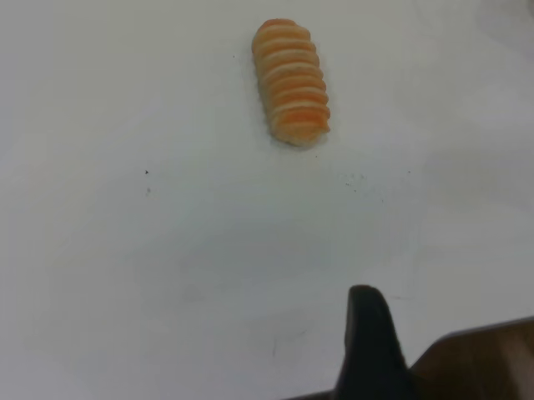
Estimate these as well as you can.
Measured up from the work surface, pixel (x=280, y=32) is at 3.8 cm.
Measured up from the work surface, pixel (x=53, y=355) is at 0.0 cm.
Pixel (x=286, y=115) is 3.9 cm above the work surface.
